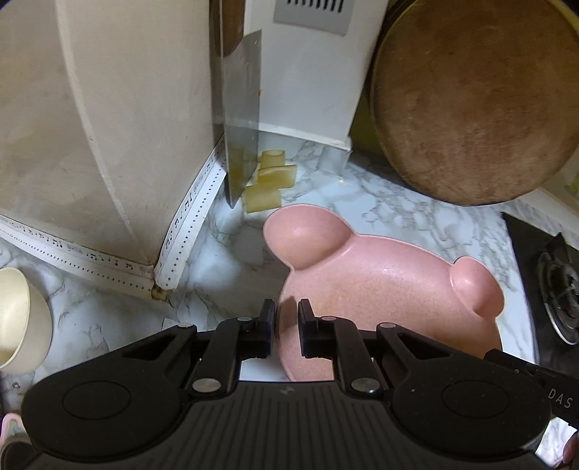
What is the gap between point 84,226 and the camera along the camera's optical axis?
0.513ft

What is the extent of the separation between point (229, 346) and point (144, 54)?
147 millimetres

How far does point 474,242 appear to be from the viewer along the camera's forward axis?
1.173 feet

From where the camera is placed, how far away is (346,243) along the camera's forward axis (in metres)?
0.206

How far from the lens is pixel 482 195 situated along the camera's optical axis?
1.197 feet

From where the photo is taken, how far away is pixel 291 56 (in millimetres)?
257

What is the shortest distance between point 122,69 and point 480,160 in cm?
42.5

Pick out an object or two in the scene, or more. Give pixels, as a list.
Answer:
- cream bowl [22, 322]

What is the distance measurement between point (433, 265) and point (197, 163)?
0.232 m

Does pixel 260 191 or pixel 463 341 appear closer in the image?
pixel 463 341

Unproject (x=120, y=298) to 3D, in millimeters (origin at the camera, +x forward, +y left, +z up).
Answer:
(237, 170, -60)

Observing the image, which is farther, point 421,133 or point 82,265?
point 421,133

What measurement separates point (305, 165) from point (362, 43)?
18.7 cm

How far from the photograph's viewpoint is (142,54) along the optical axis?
0.103 m

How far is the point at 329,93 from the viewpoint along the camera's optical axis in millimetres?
290

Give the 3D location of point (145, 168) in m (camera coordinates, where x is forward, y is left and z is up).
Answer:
(0.150, 0.088, 0.046)

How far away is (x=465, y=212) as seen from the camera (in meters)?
0.393

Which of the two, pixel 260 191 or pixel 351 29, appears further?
pixel 260 191
